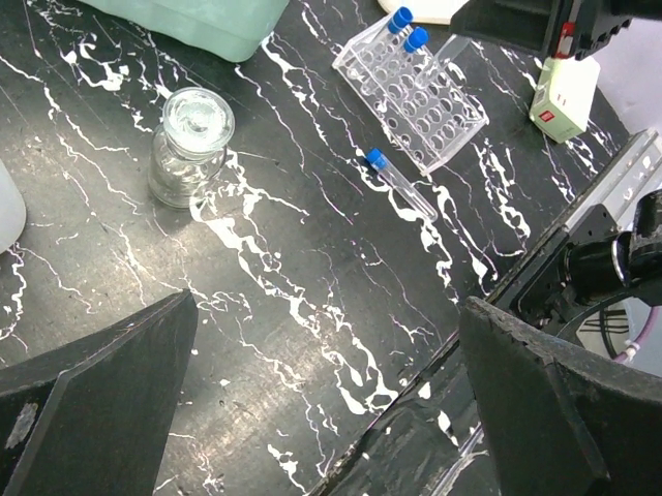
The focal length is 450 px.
Tell me how far into the scene pixel column 542, row 425 sits, measured from the camera. Give it in cm.
Answer: 9.1 cm
What's the z-distance of the black tabletop at column 314, row 341 from the camera in cm?
Answer: 33.3 cm
what is distance of pixel column 170, row 123 to the camera
Give it in cm.
Answer: 23.5 cm
Find the depth of pixel column 65, row 277. Give it in cm.
Answer: 27.6 cm
Calculate the distance from the black tabletop at column 314, row 341 to pixel column 170, row 123. Give it in cm.
Answer: 18.2 cm
What is the distance between the camera and pixel column 240, row 96 in cm?
Answer: 35.8 cm
